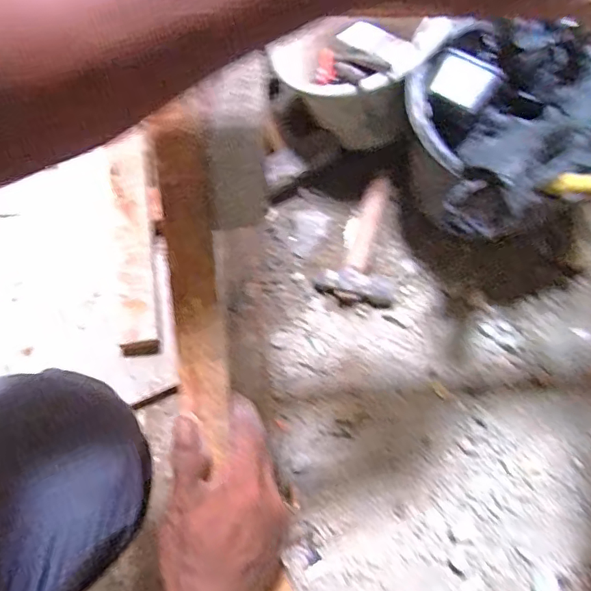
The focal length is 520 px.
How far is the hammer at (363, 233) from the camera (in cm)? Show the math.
Edges: (378, 175), (382, 308)
Actual span across the view ~ 19.3 cm
Apparent span = sqrt((382 - 378)**2 + (308 - 175)**2) = 133 px
Depth = focal length * actual span / apparent span = 520 * 19.3 / 133 = 75.5 cm
